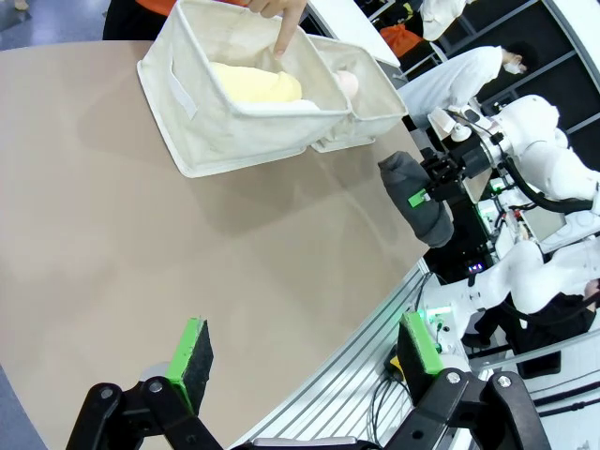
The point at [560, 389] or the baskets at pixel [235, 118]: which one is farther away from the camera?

point at [560, 389]

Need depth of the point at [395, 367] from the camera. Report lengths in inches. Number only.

30

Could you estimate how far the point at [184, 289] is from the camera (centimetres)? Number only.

38

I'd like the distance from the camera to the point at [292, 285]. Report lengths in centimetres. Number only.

50

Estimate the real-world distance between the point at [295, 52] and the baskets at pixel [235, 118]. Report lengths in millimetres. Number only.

307

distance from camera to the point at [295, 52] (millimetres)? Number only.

581

